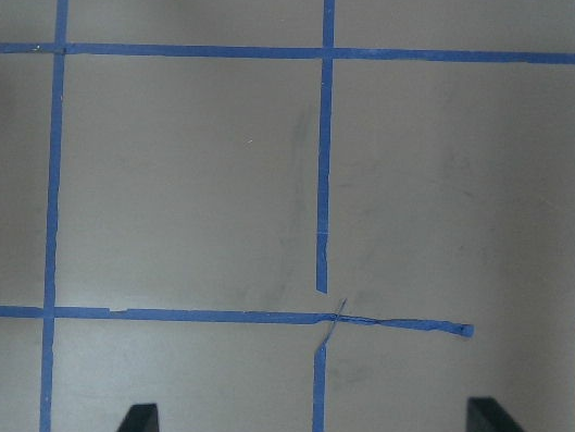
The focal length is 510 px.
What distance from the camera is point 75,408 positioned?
44.3 cm

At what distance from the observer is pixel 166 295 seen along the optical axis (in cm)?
44.9

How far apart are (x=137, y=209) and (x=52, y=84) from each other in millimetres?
137

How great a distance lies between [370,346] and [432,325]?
0.06 meters

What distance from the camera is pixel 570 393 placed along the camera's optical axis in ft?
1.49

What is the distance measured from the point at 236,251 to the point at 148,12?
231 millimetres

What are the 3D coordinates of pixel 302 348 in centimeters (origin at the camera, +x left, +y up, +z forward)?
(-1.4, -11.9, 45.0)

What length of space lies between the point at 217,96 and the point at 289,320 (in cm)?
21.2

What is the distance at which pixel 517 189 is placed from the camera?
0.46 m

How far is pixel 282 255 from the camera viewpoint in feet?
1.49

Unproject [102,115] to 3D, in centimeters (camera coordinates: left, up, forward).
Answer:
(16.7, 9.0, 45.4)

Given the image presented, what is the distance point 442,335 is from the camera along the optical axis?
1.489 feet

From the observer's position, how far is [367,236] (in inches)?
17.93

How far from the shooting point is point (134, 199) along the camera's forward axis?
1.482 ft

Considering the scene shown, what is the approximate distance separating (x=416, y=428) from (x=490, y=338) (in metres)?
0.10

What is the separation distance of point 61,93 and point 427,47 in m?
0.33

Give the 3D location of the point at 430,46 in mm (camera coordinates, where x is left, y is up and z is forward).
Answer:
(-129, 153, 463)

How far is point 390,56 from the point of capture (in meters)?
0.46
